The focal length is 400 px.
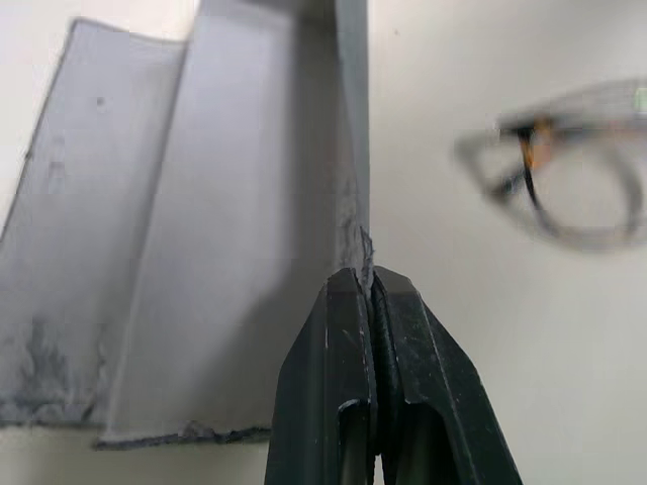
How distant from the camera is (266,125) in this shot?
0.136 m

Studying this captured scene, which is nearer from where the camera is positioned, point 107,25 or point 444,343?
point 444,343

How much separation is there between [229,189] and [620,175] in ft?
0.440

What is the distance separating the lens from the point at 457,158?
5.73 inches

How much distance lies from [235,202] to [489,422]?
0.094 metres

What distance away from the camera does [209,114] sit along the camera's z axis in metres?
0.138

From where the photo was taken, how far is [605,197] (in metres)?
0.138

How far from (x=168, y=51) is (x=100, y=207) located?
0.230 ft

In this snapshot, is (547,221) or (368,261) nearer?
(368,261)

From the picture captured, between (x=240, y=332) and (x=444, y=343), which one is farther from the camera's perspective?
(x=240, y=332)

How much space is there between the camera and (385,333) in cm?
6.8

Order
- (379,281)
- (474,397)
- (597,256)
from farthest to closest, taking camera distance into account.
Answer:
(597,256), (379,281), (474,397)

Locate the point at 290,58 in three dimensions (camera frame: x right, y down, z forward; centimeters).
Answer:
(-1.2, -6.8, 14.6)

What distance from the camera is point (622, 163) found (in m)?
0.139

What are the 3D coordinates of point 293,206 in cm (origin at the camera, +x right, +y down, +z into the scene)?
(-0.9, -1.2, 12.5)

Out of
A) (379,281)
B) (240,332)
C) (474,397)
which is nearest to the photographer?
(474,397)

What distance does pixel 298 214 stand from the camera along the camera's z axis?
0.125 m

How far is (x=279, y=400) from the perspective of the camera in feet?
0.193

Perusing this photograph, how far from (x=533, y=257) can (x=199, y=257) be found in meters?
0.109

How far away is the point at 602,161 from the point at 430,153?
0.197 ft

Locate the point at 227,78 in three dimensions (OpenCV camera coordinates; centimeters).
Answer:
(-3.4, -6.0, 14.3)

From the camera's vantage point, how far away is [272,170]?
0.130 m
